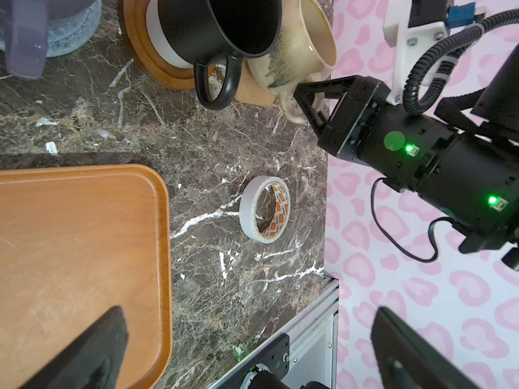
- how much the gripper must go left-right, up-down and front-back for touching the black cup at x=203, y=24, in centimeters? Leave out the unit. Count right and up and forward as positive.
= (-2.8, 9.4, 15.2)
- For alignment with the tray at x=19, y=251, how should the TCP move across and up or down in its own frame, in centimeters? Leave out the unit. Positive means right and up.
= (-16.9, -4.9)
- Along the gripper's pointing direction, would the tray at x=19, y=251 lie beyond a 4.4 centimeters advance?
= Yes.
